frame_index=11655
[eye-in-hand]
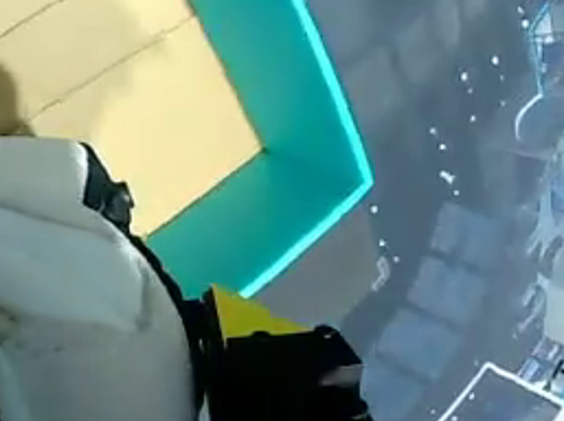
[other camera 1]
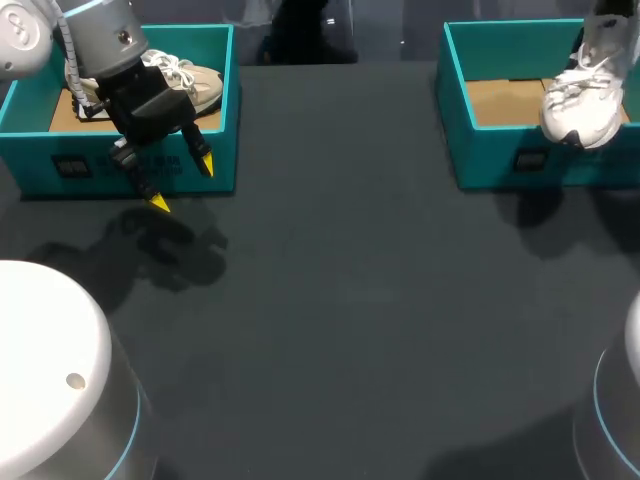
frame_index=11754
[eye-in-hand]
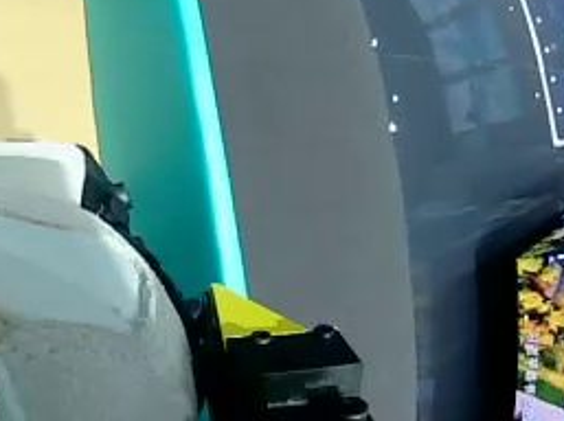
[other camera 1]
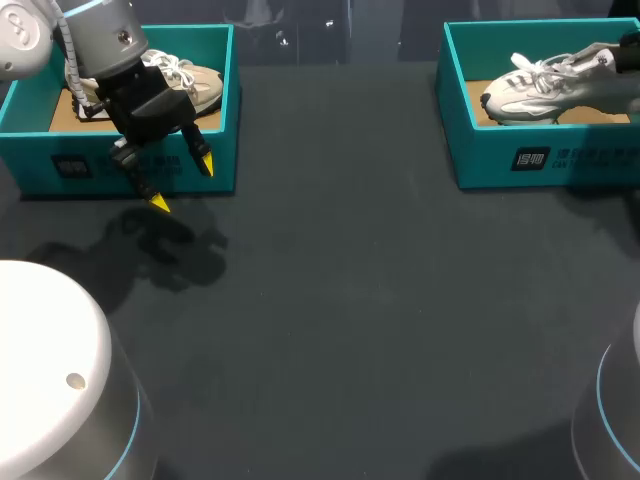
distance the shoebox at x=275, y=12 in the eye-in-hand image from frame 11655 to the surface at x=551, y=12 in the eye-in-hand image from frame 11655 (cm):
81.2
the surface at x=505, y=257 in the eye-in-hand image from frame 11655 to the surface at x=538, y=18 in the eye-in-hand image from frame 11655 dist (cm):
47.4
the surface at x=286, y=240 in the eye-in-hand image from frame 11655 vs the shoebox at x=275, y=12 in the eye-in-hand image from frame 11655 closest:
shoebox at x=275, y=12 in the eye-in-hand image from frame 11655
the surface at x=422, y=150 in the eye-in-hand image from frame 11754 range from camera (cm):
165.2
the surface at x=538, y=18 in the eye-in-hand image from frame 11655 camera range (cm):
75.2
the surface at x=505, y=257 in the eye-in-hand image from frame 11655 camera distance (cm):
90.5
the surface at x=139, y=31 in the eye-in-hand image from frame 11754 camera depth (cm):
19.5
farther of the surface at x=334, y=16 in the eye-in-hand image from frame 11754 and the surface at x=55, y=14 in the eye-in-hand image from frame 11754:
surface at x=334, y=16 in the eye-in-hand image from frame 11754
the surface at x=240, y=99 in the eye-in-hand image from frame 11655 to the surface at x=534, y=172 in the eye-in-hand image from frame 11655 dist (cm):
75.1
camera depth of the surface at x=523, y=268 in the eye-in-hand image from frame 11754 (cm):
178.2
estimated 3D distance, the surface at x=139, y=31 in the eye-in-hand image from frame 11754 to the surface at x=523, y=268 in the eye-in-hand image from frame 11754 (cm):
196.3
